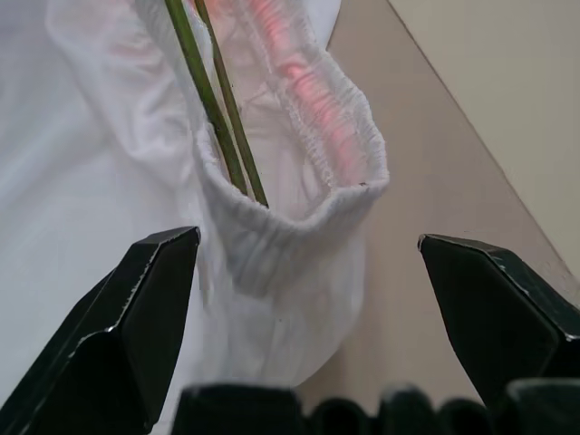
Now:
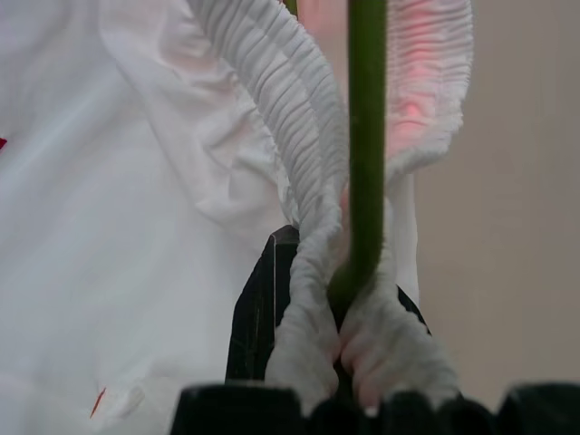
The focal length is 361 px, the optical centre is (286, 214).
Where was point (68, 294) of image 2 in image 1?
out of view
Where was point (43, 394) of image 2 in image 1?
out of view
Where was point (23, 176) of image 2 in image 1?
out of view
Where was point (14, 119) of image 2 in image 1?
out of view
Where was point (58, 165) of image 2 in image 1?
out of view
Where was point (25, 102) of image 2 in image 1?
out of view
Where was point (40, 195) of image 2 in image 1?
out of view
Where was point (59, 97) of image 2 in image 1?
out of view
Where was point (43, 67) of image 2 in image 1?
out of view
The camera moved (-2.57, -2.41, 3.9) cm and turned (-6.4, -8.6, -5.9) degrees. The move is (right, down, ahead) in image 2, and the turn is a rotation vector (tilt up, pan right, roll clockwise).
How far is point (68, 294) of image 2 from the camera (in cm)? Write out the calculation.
In image 1: out of view, so can't triangulate
Estimated depth ≈ 19.9 cm
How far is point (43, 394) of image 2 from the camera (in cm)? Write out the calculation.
In image 1: out of view, so can't triangulate
Estimated depth ≈ 18.4 cm
